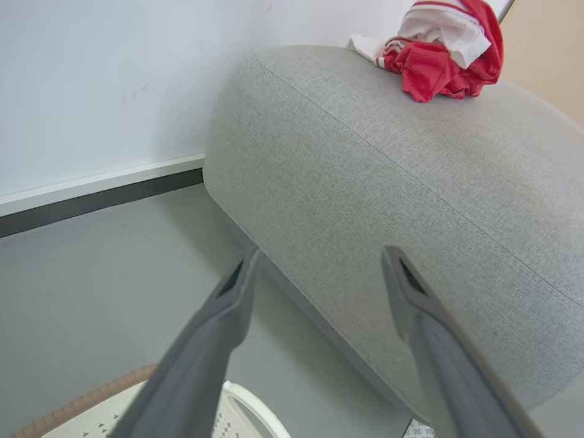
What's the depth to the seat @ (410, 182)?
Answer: 29.1 cm.
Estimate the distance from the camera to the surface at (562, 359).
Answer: 23.6 cm.
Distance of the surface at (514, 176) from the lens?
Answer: 30.1 cm.
